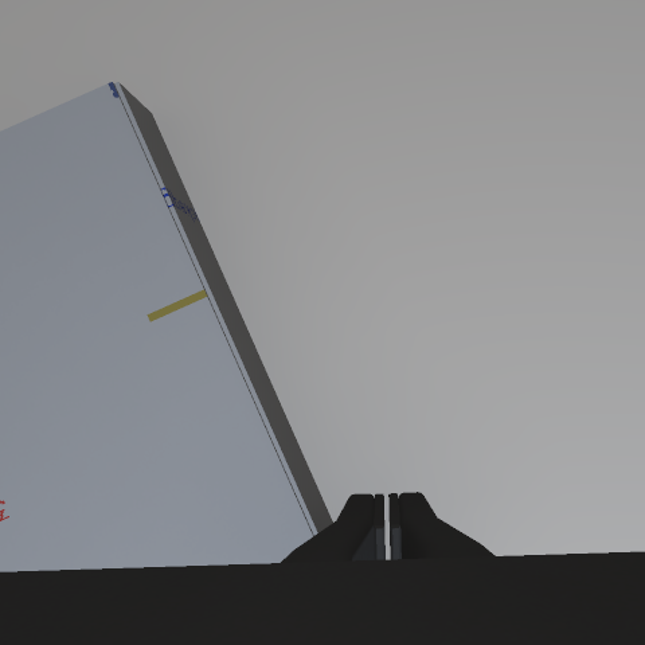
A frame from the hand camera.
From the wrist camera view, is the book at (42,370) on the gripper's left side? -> Yes
